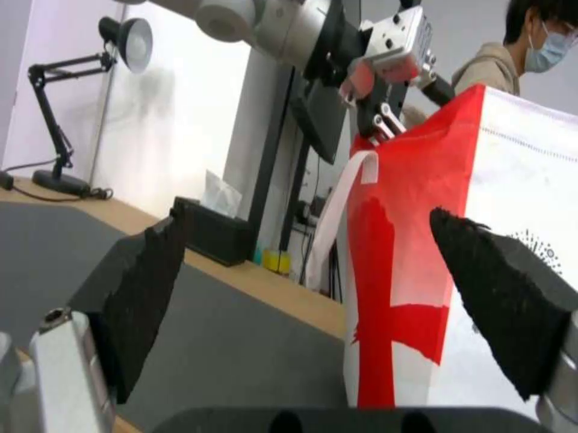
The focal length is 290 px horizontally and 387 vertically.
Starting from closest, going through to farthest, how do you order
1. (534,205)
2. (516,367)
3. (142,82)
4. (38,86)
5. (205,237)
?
(516,367) < (534,205) < (205,237) < (38,86) < (142,82)

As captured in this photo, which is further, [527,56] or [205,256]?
[527,56]

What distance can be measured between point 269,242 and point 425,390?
1.215 metres

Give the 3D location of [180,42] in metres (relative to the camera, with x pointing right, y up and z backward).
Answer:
(-0.398, 0.466, -1.049)

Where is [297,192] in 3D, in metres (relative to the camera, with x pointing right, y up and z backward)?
(0.035, 0.091, -1.616)

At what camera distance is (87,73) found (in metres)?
0.913

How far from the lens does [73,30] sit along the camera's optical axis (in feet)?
3.674

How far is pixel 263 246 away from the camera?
1310 millimetres

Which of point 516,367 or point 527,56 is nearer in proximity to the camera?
point 516,367

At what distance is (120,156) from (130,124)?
0.098m

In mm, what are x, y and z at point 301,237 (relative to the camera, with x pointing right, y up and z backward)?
(78, -126, -2190)

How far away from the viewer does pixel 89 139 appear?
3.626ft

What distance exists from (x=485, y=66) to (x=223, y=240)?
41.63 inches

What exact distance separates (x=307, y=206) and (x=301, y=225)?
260 millimetres

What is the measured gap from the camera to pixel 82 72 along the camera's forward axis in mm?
915

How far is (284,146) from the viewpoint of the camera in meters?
1.324

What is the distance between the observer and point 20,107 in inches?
46.12

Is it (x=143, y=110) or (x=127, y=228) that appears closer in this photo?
(x=127, y=228)

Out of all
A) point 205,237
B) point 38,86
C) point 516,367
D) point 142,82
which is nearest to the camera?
point 516,367

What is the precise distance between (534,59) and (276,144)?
3.342 ft

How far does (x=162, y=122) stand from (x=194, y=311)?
76.6 centimetres

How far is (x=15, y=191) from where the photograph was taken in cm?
74.5

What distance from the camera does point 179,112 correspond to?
41.15 inches
